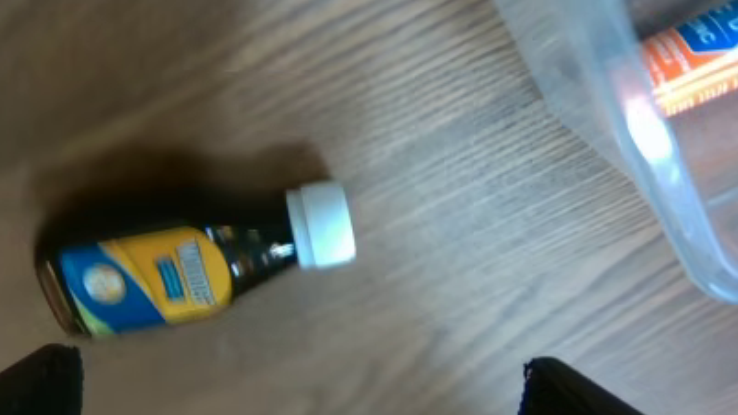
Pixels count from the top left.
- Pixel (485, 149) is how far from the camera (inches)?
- 9.5 inches, roughly.
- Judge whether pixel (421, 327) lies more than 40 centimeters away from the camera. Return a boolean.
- False
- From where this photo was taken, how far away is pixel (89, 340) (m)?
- It's roughly 0.250 meters from the lens.
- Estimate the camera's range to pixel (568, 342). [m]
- That's 0.298 meters.
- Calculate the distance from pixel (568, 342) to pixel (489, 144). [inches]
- Around 4.5 inches.
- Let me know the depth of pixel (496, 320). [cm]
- 28.3 centimeters or so.
